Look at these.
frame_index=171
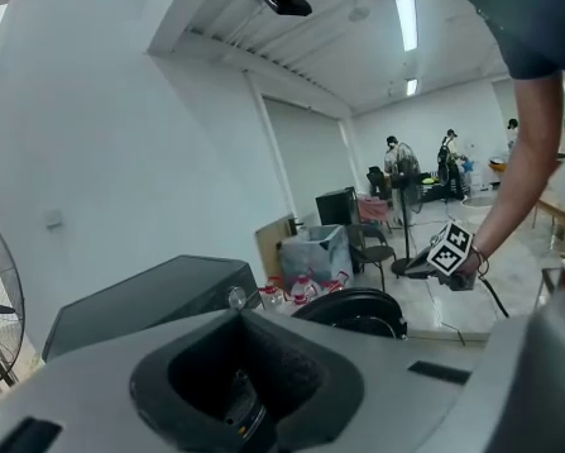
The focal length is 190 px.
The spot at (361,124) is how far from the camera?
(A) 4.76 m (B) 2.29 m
(A)

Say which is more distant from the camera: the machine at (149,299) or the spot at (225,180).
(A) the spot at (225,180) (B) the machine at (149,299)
(A)

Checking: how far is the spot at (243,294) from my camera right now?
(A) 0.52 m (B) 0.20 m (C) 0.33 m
(A)

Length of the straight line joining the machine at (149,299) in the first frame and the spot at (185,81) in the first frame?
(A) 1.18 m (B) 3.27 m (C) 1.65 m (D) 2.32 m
(C)

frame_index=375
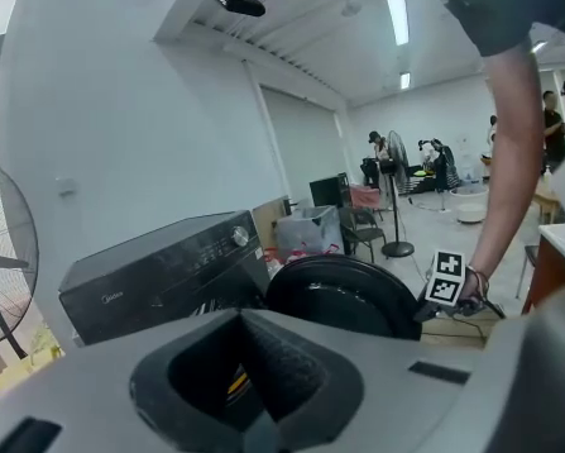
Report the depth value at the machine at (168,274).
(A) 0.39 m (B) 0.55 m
(A)

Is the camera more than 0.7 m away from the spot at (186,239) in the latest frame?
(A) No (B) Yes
(A)

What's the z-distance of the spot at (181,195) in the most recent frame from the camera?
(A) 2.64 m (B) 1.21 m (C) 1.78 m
(B)

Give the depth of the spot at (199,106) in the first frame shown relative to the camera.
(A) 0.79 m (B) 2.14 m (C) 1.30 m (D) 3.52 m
(C)

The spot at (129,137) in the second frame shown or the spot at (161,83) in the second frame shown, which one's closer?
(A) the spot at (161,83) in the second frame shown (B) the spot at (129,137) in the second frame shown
(B)

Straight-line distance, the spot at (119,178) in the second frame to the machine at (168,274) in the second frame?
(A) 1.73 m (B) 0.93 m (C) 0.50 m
(B)

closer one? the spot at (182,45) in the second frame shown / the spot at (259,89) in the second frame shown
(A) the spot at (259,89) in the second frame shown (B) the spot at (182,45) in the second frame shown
(B)

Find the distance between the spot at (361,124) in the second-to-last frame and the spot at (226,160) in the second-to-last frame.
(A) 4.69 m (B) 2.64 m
(A)

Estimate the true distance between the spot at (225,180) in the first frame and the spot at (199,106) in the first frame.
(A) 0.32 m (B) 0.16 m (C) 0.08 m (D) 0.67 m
(D)

